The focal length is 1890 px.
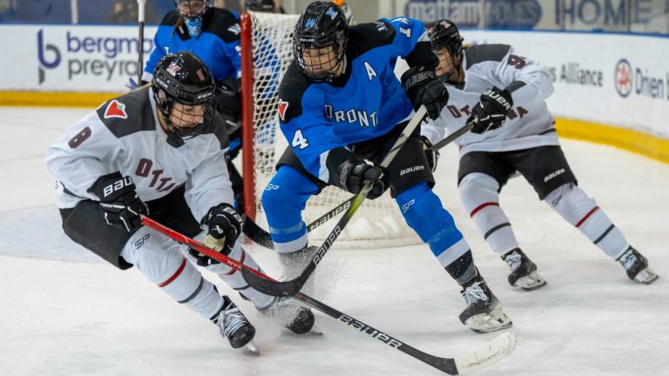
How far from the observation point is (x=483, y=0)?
1612cm

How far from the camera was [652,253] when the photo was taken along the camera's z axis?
8.06 meters

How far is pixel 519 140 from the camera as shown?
730cm

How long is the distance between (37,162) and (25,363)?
23.5 feet

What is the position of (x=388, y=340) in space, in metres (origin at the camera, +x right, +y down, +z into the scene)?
(0.16, 0.45, 5.54)

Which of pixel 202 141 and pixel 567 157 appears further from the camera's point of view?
pixel 567 157

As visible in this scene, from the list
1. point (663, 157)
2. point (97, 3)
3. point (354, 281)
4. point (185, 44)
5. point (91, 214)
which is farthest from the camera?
point (97, 3)

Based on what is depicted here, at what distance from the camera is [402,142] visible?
20.1 ft

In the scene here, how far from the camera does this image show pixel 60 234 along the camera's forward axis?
902 centimetres

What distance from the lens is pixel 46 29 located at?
1748 cm

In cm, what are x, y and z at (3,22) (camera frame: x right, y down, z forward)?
(-309, -155, 1773)

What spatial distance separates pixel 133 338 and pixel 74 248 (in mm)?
2359

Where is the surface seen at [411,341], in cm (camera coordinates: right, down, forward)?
(25, 49, 609)

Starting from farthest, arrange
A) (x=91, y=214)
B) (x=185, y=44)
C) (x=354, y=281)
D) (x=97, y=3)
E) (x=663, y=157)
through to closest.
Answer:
(x=97, y=3)
(x=663, y=157)
(x=185, y=44)
(x=354, y=281)
(x=91, y=214)

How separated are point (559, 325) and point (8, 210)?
4468 mm

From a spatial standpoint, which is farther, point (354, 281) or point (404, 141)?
point (354, 281)

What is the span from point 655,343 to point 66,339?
6.23ft

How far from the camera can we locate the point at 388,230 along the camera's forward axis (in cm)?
874

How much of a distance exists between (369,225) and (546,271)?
1242mm

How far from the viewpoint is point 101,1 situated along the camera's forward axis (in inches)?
721

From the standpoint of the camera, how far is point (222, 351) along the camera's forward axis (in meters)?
5.96

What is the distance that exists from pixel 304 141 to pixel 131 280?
1.90 meters

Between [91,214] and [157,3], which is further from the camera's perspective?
[157,3]
